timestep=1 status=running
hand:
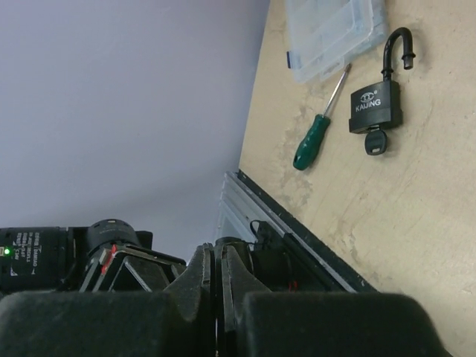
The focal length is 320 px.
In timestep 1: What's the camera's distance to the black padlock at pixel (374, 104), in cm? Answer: 36.4 cm
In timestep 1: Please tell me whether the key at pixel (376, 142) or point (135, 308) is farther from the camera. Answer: the key at pixel (376, 142)
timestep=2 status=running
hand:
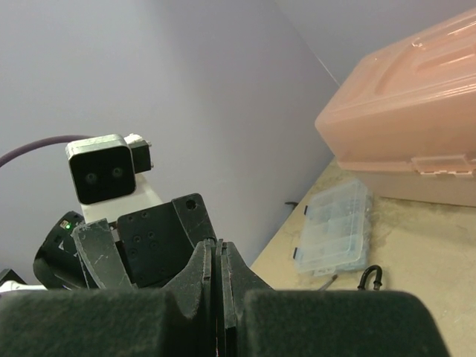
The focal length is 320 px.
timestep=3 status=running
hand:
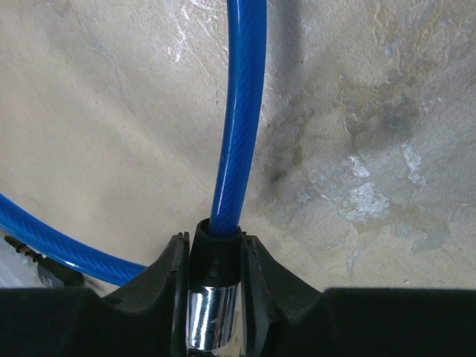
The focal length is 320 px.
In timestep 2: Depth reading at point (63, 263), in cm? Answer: 26.7 cm
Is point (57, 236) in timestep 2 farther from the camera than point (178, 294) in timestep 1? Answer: yes
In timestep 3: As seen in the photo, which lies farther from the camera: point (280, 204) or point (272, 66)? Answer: point (280, 204)
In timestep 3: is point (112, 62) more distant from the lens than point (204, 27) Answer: yes
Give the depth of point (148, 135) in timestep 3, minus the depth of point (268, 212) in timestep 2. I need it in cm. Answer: -68.0 cm
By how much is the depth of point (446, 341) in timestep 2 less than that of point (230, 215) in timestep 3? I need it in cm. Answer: 9.8 cm
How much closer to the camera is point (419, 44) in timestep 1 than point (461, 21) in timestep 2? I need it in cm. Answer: 10.8 cm
